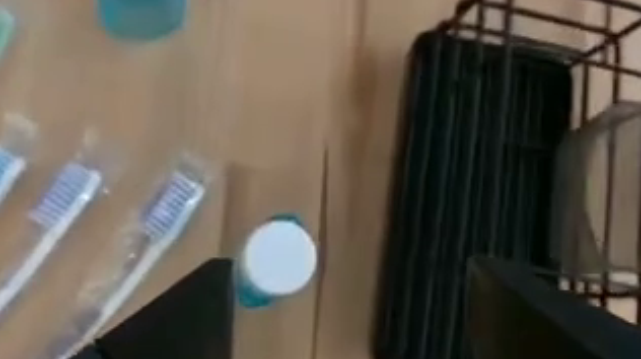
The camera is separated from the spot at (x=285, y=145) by 30.4 cm.
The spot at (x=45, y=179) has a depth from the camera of 27.8 cm.
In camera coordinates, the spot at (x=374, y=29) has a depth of 32.3 cm.
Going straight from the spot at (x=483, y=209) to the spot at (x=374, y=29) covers 10.1 cm.
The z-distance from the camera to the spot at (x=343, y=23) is 32.0 cm.
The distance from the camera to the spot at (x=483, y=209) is 30.3 cm.
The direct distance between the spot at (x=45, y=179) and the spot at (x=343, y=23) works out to 15.4 cm.
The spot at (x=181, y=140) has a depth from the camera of 29.4 cm.
